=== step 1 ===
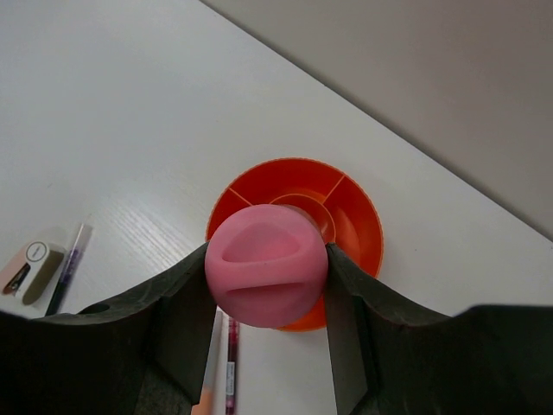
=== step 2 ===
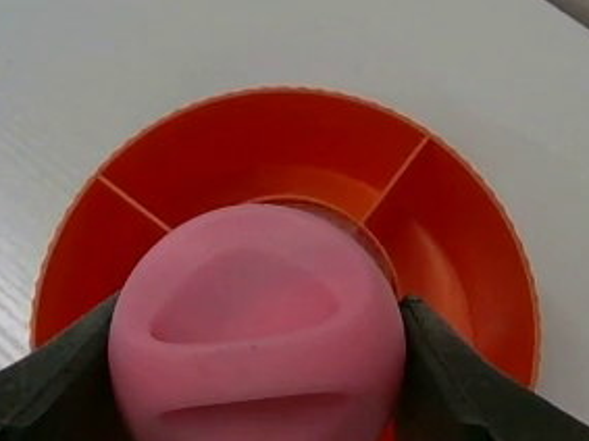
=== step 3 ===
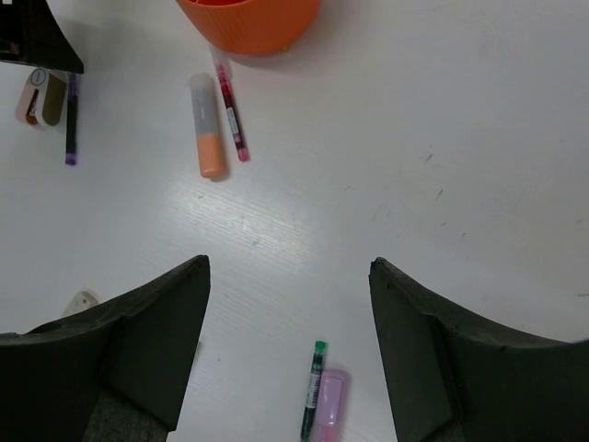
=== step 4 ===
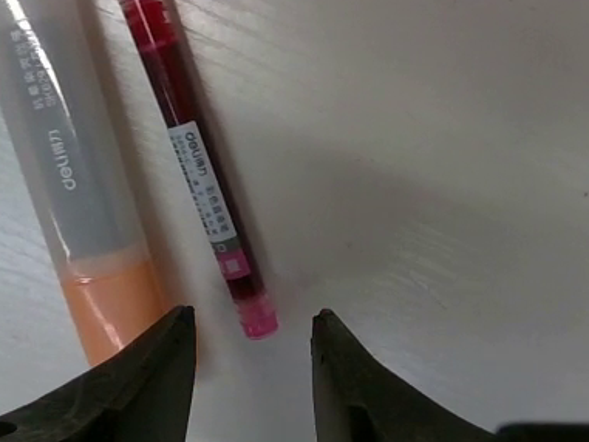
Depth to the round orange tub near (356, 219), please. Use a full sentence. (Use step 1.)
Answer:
The camera depth at the round orange tub near (356, 219) is 325 mm.
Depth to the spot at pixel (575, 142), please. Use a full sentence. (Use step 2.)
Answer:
Judging by eye, the spot at pixel (575, 142) is 357 mm from the camera.
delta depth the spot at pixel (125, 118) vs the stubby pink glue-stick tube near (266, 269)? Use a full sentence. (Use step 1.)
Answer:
The range offset of the spot at pixel (125, 118) beyond the stubby pink glue-stick tube near (266, 269) is 311 mm.
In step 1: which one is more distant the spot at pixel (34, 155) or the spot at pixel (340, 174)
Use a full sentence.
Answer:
Seen from the camera, of the spot at pixel (34, 155) and the spot at pixel (340, 174) the further one is the spot at pixel (34, 155).
